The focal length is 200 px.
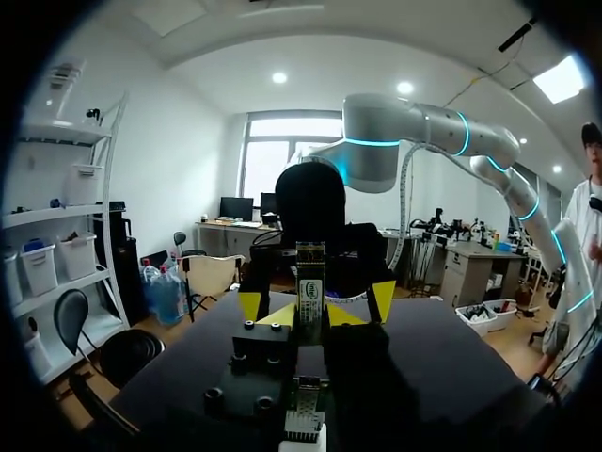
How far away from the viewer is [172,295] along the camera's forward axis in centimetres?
127.6

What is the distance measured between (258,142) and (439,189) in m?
3.031

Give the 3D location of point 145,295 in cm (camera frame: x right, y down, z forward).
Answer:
(-144.7, 56.9, 121.6)

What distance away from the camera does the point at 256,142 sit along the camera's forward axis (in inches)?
119.76

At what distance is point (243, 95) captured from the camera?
2248 mm

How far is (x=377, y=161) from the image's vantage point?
11.09 inches

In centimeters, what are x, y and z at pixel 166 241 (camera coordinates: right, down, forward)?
(-172.6, 13.4, 191.2)

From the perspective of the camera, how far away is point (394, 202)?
2715 mm

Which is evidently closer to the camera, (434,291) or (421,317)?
(421,317)

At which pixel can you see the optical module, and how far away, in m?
[309, 282], 0.102 m

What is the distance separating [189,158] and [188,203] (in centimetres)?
61.3

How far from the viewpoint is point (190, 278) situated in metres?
1.150

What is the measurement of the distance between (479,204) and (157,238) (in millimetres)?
4547

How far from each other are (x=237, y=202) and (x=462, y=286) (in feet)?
10.294

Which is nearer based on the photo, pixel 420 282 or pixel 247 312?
pixel 247 312

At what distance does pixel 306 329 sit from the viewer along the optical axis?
0.339 ft

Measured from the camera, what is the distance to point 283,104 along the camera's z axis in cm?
257.5

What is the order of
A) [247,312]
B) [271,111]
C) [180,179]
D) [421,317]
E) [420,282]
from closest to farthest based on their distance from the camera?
[247,312]
[421,317]
[180,179]
[420,282]
[271,111]
